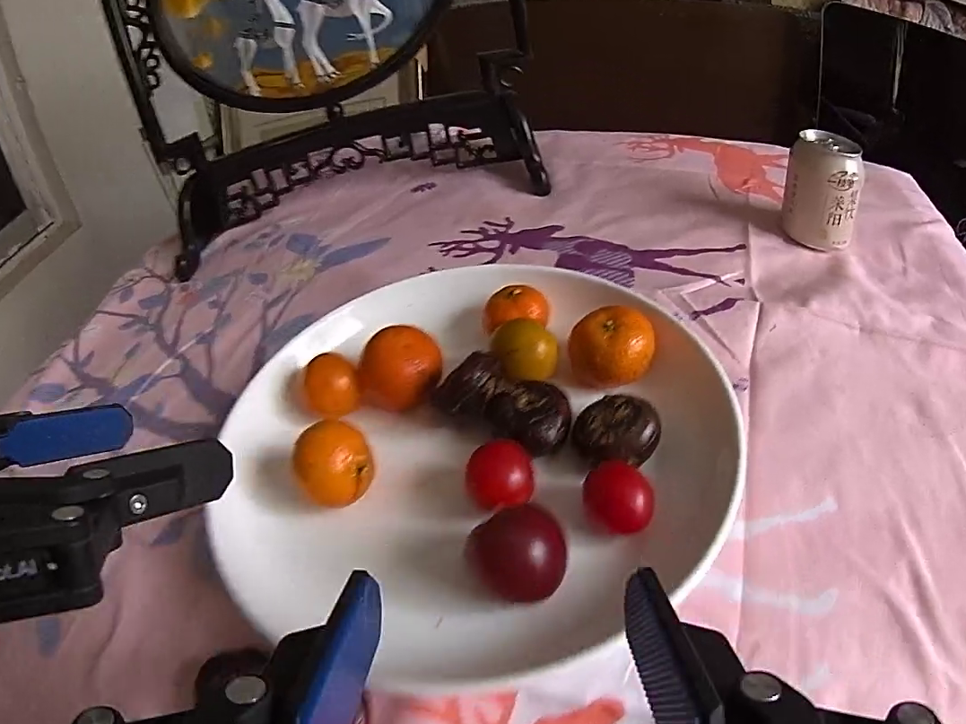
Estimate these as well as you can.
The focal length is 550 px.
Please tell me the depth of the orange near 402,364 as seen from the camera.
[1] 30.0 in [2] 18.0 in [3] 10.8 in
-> [3] 10.8 in
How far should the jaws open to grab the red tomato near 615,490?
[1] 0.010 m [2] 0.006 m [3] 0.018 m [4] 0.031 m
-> [4] 0.031 m
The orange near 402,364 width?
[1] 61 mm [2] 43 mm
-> [2] 43 mm
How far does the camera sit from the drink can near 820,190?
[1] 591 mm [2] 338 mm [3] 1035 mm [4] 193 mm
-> [2] 338 mm
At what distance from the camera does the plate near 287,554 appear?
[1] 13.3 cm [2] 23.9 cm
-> [2] 23.9 cm
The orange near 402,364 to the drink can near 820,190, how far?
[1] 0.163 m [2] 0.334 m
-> [2] 0.334 m
